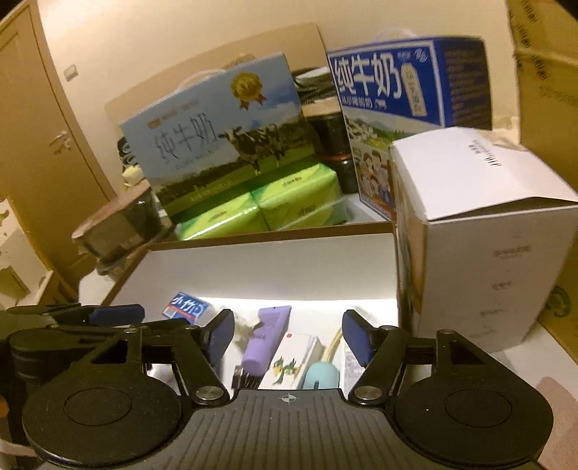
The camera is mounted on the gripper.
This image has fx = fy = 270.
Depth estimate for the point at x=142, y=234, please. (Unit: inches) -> 17.9in.
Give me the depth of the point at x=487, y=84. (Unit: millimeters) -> 191mm.
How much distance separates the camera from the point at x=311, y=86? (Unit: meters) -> 1.048m.
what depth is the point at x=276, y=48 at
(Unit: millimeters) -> 1234mm.
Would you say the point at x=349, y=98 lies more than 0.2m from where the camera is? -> Yes.
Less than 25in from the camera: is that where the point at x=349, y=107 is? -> Yes.
